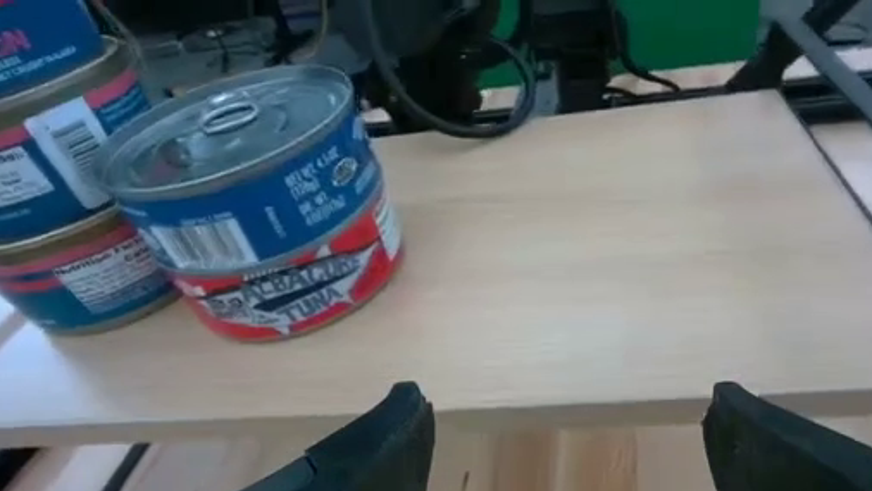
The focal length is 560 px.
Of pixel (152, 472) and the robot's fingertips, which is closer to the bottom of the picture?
pixel (152, 472)
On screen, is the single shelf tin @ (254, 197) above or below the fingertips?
above
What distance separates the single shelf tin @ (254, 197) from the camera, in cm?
15.3 cm
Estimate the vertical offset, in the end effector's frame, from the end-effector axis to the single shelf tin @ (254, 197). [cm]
3.4 cm up
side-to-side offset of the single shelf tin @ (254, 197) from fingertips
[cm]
8.2 cm left
